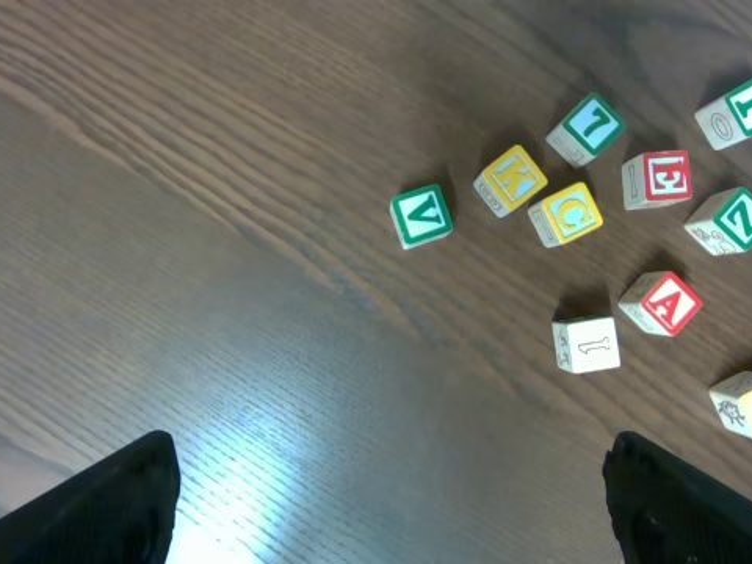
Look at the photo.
Input: Within the frame, could more equal-width items be lined up side by side to the left of the red-lettered block at (x=660, y=304) than to its right?
1. yes 2. no
Output: 1. yes
Input: After releasing the red-lettered block at (x=660, y=304), which way in the camera image should the wrist move to get to the green-marked cube at (x=420, y=213), left or right?
1. right 2. left
Output: 2. left
Input: With a dark bar growing down from the image's top, would the red-lettered block at (x=660, y=304) stay uncovered longer than the green-marked cube at (x=420, y=213)?
1. yes 2. no
Output: 1. yes
